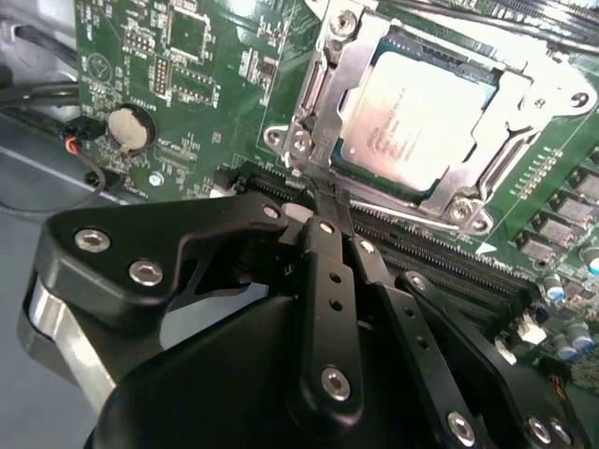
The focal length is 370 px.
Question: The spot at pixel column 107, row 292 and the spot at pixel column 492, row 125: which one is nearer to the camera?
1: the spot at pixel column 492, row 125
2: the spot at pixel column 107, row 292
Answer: 2: the spot at pixel column 107, row 292

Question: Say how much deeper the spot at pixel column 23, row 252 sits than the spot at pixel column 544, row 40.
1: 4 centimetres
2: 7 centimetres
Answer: 1: 4 centimetres

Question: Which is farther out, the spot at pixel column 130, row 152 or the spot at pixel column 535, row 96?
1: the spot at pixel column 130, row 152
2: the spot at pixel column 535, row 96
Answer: 1: the spot at pixel column 130, row 152

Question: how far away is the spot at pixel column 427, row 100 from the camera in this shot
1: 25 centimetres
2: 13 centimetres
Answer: 2: 13 centimetres

